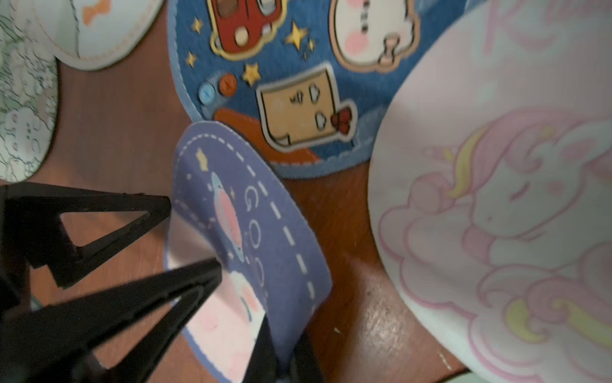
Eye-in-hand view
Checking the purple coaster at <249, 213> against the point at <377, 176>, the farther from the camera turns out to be the point at <377, 176>.
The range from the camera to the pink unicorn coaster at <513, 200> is 11.3 cm.
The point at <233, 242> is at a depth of 12.7 cm.
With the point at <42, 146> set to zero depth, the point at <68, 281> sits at -4.9 cm.
